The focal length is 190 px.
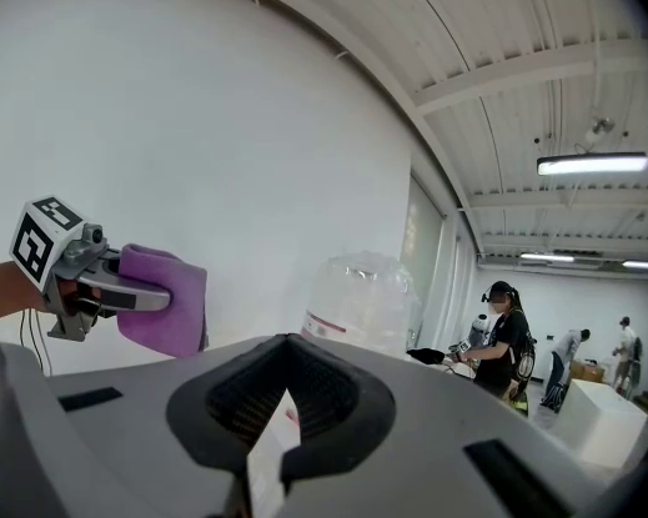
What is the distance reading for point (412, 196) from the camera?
186.0 cm

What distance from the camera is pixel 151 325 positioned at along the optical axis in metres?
0.162

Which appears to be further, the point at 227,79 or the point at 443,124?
the point at 443,124

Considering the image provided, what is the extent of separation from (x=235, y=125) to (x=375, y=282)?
0.760m

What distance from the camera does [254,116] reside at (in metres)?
0.627

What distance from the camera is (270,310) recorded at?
29.97 inches

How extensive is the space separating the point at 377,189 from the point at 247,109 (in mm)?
891

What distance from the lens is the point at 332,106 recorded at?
895mm

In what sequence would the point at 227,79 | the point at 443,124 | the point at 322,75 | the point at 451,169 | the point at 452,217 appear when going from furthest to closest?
the point at 452,217, the point at 451,169, the point at 443,124, the point at 322,75, the point at 227,79

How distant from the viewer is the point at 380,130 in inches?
47.00

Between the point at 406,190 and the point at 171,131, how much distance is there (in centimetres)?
156.6

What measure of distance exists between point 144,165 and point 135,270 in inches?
22.34

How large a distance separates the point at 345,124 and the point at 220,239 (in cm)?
95.9

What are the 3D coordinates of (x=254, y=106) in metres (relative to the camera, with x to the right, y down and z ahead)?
(-0.281, -0.656, 0.620)

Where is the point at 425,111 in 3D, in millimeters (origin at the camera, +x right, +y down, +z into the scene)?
(844, -1125, 1172)

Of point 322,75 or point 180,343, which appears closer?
point 180,343

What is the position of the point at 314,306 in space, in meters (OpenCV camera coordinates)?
(-0.023, 0.115, 0.451)

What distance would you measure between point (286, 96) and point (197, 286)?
0.969m

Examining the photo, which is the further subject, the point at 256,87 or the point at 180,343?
the point at 256,87

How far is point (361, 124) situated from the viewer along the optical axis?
1058mm

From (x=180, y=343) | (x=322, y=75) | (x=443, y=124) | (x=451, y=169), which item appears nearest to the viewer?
(x=180, y=343)

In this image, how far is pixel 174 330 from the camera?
182mm

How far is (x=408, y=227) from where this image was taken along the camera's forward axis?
1802 mm
